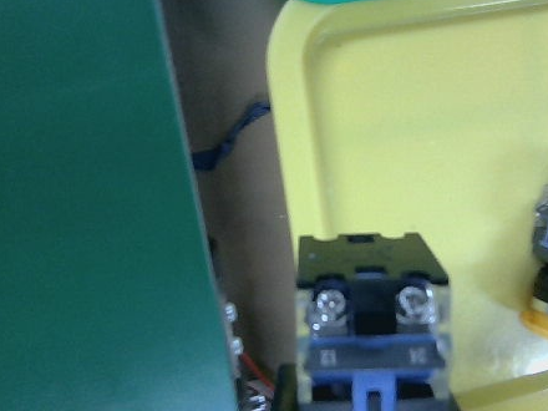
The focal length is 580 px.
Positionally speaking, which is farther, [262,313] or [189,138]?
[262,313]

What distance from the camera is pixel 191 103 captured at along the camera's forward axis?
0.261 metres

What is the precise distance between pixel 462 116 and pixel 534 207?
65 millimetres

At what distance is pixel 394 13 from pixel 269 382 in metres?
0.190

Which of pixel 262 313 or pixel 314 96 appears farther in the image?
pixel 262 313

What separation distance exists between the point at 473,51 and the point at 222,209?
0.465ft

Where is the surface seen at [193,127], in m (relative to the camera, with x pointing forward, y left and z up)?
(0.264, 0.036, 0.035)

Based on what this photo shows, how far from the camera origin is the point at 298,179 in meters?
0.255

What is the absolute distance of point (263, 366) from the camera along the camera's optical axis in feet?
0.981

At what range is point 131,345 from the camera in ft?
0.725

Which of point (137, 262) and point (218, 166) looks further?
point (218, 166)

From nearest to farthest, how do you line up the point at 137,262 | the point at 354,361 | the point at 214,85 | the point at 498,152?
the point at 354,361 < the point at 137,262 < the point at 214,85 < the point at 498,152

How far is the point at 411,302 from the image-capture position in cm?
11.4

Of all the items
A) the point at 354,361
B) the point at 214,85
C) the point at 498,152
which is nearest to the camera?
the point at 354,361

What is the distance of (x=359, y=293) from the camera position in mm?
115

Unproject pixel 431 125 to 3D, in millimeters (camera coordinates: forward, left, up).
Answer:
(274, -77, 39)

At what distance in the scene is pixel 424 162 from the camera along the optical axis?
27.9 centimetres

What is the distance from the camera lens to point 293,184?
0.254 m

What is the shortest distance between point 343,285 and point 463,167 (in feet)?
0.622

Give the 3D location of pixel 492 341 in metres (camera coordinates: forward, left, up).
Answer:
(0.310, -0.120, -0.075)

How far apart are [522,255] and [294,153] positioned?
141 millimetres

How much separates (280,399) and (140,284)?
0.098 meters

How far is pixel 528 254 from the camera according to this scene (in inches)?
11.76
